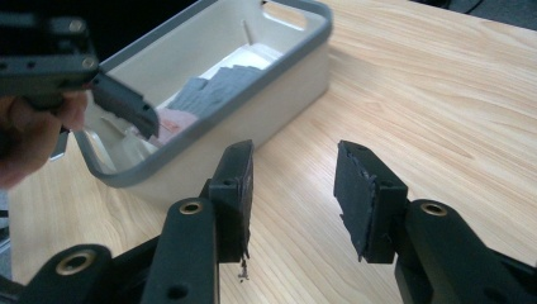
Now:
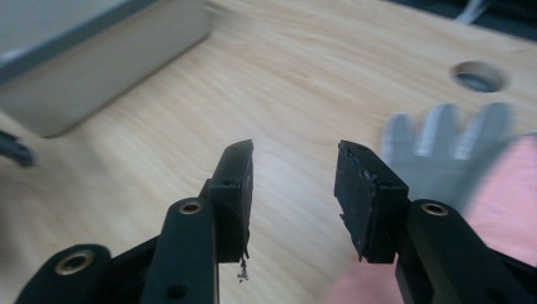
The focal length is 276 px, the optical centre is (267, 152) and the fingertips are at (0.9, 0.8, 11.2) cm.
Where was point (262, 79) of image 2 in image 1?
[406, 155]
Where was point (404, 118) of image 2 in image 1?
out of view
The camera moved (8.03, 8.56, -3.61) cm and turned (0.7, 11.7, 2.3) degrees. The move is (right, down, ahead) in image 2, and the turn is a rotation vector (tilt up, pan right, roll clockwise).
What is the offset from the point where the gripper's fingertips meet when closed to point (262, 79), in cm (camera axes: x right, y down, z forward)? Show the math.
Match in image 1: (406, 155)
Lens distortion: small
Without the rotation = (406, 155) rotated by (-0.7, -11.7, -2.3) degrees = (341, 154)
Shift in x = 341 − 262 = 79 px
Pixels from centre = 341 − 267 = 74 px
Depth = (focal length × move right − pixels from centre × move ahead) / shift = (276 × 8.03 − 74 × (-3.61)) / 79 = (2216.28 − (-267.14)) / 79 = 2483.42 / 79 = 31.4 cm
Right of the camera = (x − centre x) × depth / focal length = (262 − 267) × 31.4 / 276 = -0.6 cm
Down from the camera = (y − centre y) × depth / focal length = (79 − 152) × 31.4 / 276 = -8.3 cm
Offset = (right, down, depth) − fingertips = (-0.6, -8.3, 31.4) − (0.9, 0.8, 11.2) = (-1.5, -9.1, 20.2) cm
Would the fingertips close on that exact spot? no
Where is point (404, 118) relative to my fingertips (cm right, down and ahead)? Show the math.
Match in image 1: out of view, so can't triangulate
Depth by eye ≈ 23.3 cm
Right of the camera = (x − centre x) × depth / focal length = (404 − 267) × 23.3 / 276 = 11.6 cm
Down from the camera = (y − centre y) × depth / focal length = (118 − 152) × 23.3 / 276 = -2.9 cm
Offset = (right, down, depth) − fingertips = (11.6, -2.9, 23.3) − (0.9, 0.8, 11.2) = (10.7, -3.7, 12.1) cm
Would the fingertips close on that exact spot? no
